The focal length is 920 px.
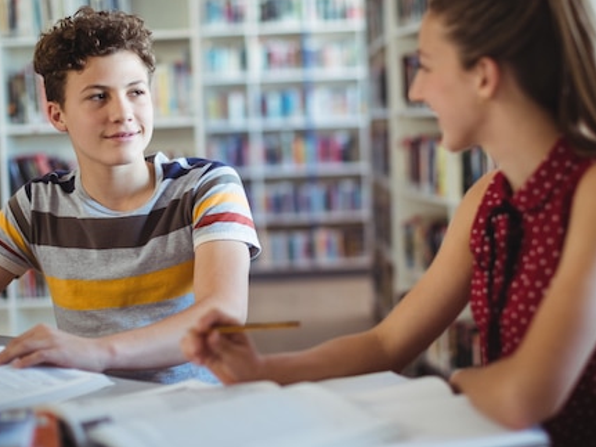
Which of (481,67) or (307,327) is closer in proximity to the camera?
(481,67)

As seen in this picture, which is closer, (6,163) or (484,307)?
(484,307)

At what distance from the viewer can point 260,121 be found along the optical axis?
23.0ft

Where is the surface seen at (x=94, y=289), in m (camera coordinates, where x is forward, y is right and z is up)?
(1.66, -0.37, -0.12)

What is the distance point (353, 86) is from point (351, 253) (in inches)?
50.8

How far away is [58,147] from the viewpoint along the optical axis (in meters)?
3.73

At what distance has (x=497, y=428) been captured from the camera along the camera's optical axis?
0.93 metres

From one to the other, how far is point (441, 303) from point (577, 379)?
30 centimetres

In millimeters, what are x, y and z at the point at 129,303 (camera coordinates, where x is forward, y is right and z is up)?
(1650, -302, -143)

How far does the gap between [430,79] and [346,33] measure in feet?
19.8

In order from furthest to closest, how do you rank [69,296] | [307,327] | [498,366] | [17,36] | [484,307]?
[307,327] > [17,36] > [69,296] > [484,307] > [498,366]

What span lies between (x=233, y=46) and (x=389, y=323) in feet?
19.7

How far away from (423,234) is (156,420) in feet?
9.80

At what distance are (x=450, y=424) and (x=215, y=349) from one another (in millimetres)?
332

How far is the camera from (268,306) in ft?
18.9

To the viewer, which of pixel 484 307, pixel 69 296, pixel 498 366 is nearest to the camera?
pixel 498 366

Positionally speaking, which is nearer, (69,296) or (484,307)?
(484,307)

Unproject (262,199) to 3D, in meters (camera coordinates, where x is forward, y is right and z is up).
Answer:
(7.08, -0.28, 0.18)

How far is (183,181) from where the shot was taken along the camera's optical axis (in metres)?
1.70

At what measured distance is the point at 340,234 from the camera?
710 centimetres

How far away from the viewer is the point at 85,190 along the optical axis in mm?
1724

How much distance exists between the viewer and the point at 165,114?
3677mm

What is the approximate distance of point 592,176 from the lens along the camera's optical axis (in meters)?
1.05
